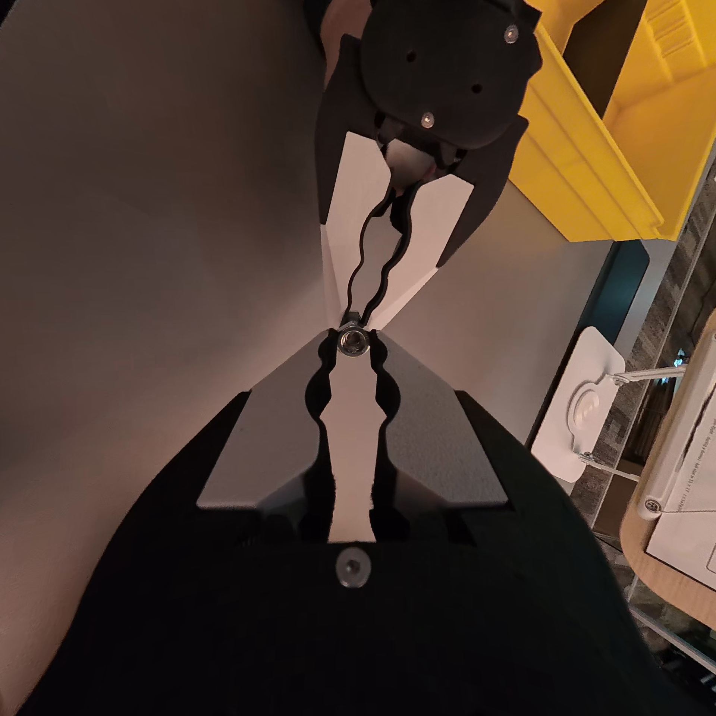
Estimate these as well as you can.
Give me the direct distance from the spot at pixel (660,452) to the spot at pixel (69,101).
A. 197 mm
B. 333 mm
C. 563 mm

C

distance from the spot at pixel (377,495) to the spot at pixel (195,12)?
A. 239 mm
B. 141 mm
C. 403 mm

C

Looking at this photo, what's the depth of the spot at pixel (203,464)?
A. 72 mm
B. 103 mm

A

Compared with the spot at pixel (85,308), is the spot at pixel (656,103) closer to the camera?
A. Yes
B. No

B

Depth to the spot at pixel (377,495), please.
A. 463 mm
B. 215 mm
C. 678 mm
D. 316 mm

D

How far off is the spot at pixel (660,452) from whoever took this picture?
A. 580 mm
B. 318 mm
C. 175 mm

B

How far into the scene is the spot at pixel (69,101), counting from the camera?
A. 104 mm
B. 64 mm
C. 39 mm
D. 171 mm

D

100 mm — is the spot at pixel (195,12) closer than that to the camera?
A. Yes
B. No

B

